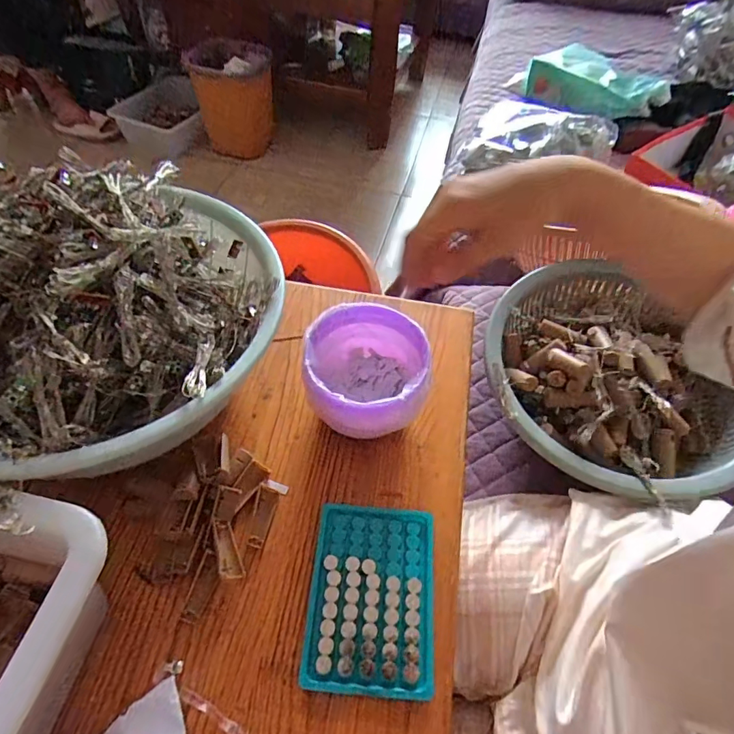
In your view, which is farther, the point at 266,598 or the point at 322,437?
the point at 322,437

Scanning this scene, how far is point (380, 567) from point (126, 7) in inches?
81.37

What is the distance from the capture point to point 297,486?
417 millimetres

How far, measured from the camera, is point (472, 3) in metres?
1.819

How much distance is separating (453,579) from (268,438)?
0.204 meters

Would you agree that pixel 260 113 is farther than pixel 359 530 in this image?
Yes

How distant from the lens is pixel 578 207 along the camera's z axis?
324 mm

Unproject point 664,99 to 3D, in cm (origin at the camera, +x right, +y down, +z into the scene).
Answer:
(57.9, -52.1, 90.2)

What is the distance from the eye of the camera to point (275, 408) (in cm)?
45.8

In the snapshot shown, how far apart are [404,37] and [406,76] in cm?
16.4

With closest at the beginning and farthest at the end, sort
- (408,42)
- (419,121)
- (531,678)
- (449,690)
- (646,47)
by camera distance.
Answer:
1. (449,690)
2. (531,678)
3. (646,47)
4. (408,42)
5. (419,121)

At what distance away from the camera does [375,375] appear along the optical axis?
0.458 m

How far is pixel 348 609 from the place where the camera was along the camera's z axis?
0.353 m

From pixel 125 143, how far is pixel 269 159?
1.717 ft

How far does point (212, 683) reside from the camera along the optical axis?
326mm

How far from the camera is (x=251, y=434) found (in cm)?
44.7

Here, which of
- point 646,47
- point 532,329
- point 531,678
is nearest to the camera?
point 531,678

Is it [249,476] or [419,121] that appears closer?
[249,476]

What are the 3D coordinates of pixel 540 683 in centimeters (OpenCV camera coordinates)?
(13.2, 24.2, 35.3)

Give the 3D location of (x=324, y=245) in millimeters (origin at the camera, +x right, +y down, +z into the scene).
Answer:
(-81, -230, 875)

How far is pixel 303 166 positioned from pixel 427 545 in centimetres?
147.4

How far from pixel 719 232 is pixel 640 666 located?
29.7cm

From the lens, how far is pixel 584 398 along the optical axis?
464 mm
